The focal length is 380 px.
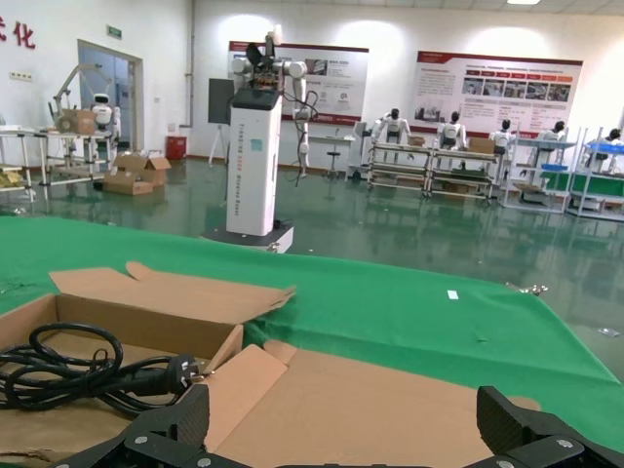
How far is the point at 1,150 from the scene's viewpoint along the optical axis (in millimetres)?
4348

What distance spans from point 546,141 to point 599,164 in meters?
0.723

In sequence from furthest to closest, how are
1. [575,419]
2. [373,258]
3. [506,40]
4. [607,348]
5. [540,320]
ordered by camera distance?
[506,40]
[373,258]
[607,348]
[540,320]
[575,419]

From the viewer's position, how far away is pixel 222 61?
21.243 ft

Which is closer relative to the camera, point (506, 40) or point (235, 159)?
point (235, 159)

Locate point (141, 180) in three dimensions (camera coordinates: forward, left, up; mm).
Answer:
(4796, 2171, 700)

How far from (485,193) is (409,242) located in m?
2.812

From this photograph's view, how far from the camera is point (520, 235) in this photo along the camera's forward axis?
13.876 feet

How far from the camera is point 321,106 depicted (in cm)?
640.1

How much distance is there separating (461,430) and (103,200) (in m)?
4.603

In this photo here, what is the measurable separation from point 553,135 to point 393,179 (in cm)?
242.4

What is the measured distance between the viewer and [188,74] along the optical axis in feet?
22.001

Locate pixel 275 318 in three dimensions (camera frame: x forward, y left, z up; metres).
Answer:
(0.566, 0.057, -0.121)

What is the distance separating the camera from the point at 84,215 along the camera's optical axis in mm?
3667

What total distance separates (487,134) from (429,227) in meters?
2.860

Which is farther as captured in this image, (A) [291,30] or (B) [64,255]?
(A) [291,30]

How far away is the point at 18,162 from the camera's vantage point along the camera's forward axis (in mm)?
4464

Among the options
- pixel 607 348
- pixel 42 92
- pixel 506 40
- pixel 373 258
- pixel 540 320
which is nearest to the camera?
pixel 540 320

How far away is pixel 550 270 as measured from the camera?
3265 millimetres

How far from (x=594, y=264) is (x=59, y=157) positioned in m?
6.083

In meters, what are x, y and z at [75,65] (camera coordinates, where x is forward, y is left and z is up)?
(5.028, 3.176, 2.272)

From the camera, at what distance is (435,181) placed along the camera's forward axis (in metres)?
5.912

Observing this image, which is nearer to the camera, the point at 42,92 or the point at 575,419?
the point at 575,419
